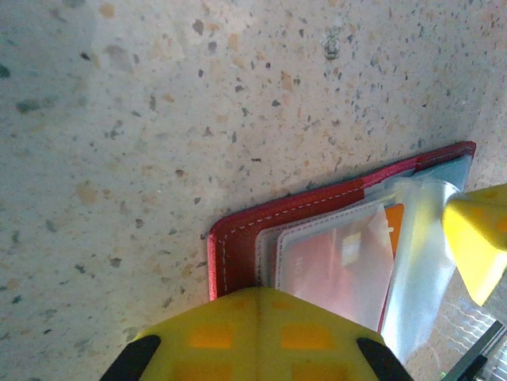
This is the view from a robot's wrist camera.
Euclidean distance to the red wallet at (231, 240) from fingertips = 2.6 cm
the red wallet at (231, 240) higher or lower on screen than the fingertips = higher
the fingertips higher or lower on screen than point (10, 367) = higher
